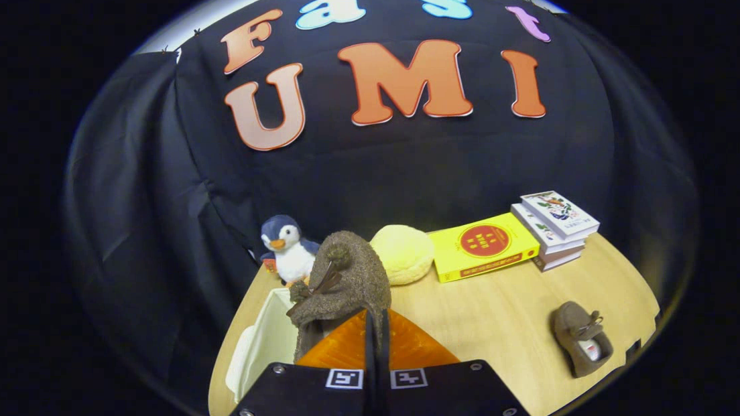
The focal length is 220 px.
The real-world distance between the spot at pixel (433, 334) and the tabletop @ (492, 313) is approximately 13 cm.
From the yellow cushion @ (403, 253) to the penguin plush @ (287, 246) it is 28 cm.
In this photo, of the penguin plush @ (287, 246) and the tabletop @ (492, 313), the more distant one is the penguin plush.
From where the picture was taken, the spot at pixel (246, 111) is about 61 cm away.
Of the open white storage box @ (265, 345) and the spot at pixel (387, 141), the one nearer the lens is the open white storage box @ (265, 345).
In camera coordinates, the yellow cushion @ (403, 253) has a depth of 44 cm.
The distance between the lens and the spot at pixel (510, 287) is 39 cm.
